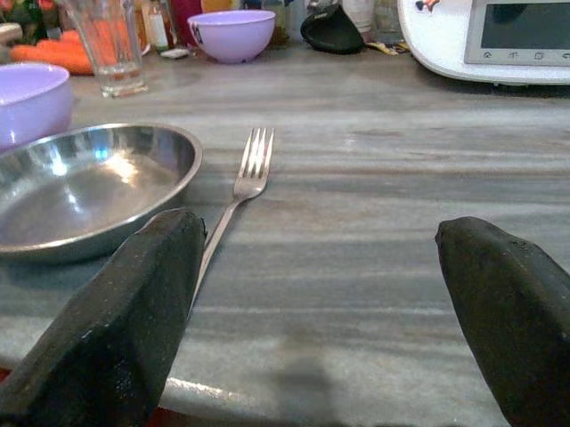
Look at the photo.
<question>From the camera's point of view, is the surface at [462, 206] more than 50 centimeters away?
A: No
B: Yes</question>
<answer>A</answer>
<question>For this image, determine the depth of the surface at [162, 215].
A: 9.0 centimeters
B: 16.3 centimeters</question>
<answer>A</answer>
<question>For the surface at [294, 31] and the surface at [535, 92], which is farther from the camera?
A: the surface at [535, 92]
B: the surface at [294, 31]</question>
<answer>B</answer>
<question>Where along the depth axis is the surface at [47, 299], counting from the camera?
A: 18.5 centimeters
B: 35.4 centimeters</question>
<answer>A</answer>
